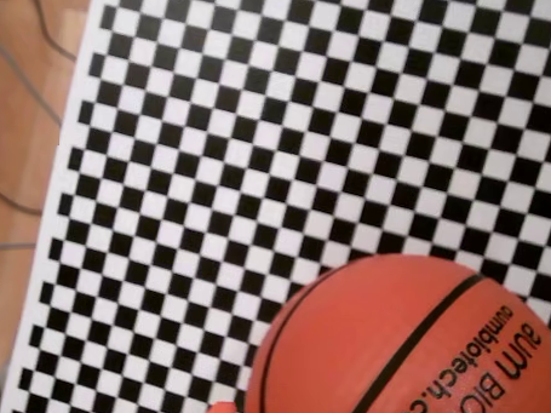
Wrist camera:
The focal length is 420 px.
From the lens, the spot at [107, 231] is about 12 centimeters away.
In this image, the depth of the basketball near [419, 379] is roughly 6 centimeters.
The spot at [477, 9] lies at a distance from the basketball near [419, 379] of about 9 centimeters.
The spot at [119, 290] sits 12 centimeters from the camera.
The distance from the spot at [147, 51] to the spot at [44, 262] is 7 centimeters.
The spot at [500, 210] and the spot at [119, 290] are 11 centimeters apart.
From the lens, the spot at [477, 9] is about 11 centimeters away.
